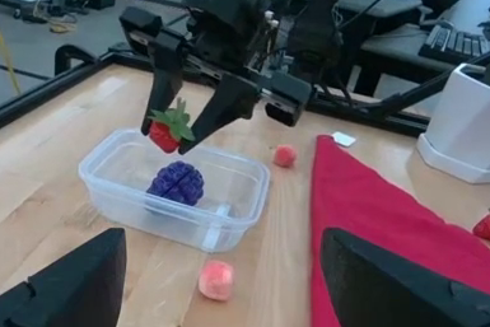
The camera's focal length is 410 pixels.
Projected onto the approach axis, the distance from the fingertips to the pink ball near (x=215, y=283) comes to 181 mm.
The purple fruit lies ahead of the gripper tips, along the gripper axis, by 275 mm.
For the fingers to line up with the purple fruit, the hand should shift 24 mm to the left.
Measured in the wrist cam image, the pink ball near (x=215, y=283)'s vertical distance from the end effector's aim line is 133 mm down.
